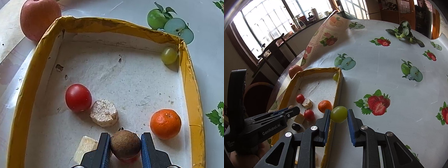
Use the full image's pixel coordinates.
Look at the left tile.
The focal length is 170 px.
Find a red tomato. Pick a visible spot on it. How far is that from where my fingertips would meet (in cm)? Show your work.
Where the fingertips would meet: at (124, 138), depth ≈ 13.1 cm
Red tomato: at (78, 97), depth ≈ 17.8 cm
Ahead = object depth − fingertip depth = 17.8 − 13.1 = 4.7 cm
Right of the fingertips ≈ -5.0 cm
Down from the fingertips ≈ -3.2 cm
Distance = √(ahead² + right² + down²) = √(4.7² + (-5.0)² + (-3.2)²) = 7.6 cm
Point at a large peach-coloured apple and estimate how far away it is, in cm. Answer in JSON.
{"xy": [40, 16], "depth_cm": 19.9}
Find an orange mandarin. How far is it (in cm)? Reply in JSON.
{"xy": [165, 124], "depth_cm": 17.5}
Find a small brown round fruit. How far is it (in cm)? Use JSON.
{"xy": [125, 144], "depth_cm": 11.0}
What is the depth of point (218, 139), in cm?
20.9
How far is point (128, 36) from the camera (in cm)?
23.3
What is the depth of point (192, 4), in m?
0.30
